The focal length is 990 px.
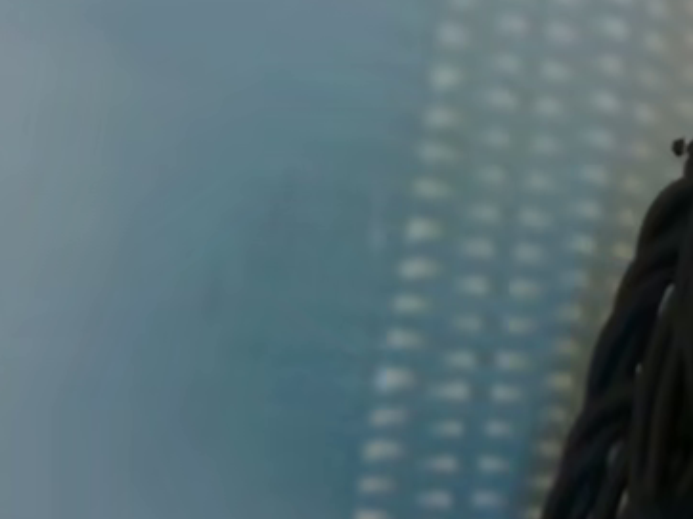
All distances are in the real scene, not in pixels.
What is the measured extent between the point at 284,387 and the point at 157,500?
0.033 m

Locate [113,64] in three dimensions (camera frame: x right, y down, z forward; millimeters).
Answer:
(-40, -34, 172)

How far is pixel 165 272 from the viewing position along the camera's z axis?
0.186m

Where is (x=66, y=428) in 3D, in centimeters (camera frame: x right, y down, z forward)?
(-5.0, 3.0, 18.2)

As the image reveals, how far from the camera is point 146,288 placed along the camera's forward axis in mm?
184

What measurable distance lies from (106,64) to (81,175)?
0.020m

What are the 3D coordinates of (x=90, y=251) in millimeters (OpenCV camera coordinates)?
(-45, -1, 177)

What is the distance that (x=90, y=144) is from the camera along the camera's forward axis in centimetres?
17.3

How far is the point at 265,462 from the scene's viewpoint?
0.208m

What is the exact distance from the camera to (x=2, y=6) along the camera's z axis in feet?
0.525

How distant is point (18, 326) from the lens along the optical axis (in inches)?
6.82

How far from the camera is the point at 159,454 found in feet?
0.637

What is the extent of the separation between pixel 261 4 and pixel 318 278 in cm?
5.6

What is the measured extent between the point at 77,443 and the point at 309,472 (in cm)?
5.2

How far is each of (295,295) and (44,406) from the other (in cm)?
5.2

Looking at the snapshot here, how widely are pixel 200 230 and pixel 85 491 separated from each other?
5.2cm

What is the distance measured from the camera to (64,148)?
17.0 cm

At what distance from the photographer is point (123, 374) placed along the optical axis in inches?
7.32
